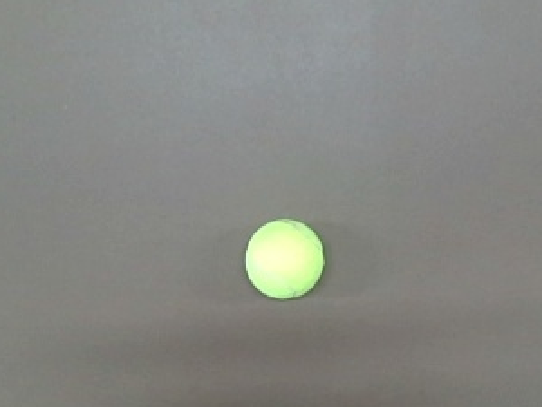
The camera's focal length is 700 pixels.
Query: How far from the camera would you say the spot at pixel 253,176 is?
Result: 59.0 cm
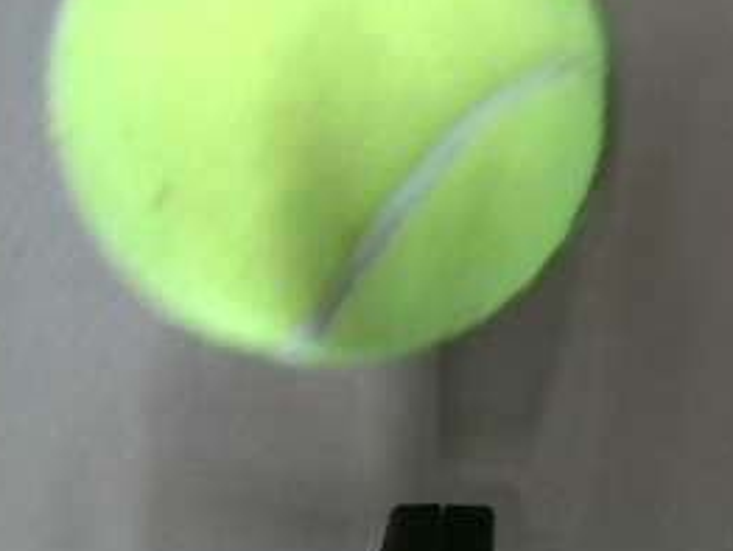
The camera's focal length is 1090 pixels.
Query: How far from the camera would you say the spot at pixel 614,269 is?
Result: 16.7 cm
